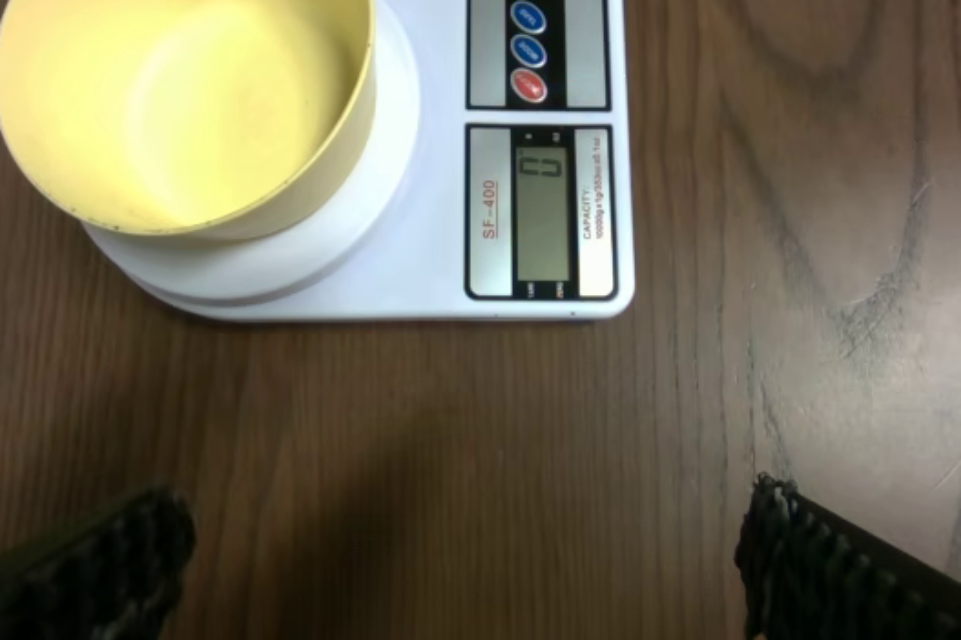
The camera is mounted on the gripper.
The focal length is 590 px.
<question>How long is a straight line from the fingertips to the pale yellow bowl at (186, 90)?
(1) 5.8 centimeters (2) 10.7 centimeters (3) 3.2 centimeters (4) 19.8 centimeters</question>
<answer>(4) 19.8 centimeters</answer>
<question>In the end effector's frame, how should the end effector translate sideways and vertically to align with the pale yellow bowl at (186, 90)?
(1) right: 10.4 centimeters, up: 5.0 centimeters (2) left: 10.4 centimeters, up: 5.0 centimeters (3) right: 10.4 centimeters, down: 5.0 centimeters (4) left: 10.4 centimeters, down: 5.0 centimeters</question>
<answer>(2) left: 10.4 centimeters, up: 5.0 centimeters</answer>
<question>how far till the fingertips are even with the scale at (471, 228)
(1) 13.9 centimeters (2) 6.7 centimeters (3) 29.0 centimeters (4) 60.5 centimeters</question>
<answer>(1) 13.9 centimeters</answer>
